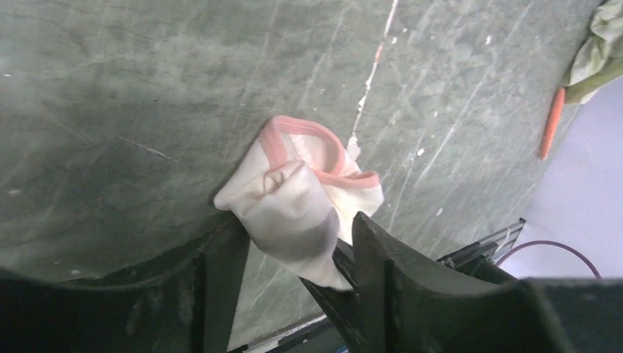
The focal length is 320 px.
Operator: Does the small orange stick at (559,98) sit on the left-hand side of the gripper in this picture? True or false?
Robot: false
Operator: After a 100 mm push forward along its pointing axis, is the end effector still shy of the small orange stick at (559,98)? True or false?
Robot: true
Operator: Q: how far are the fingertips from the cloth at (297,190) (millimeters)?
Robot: 22
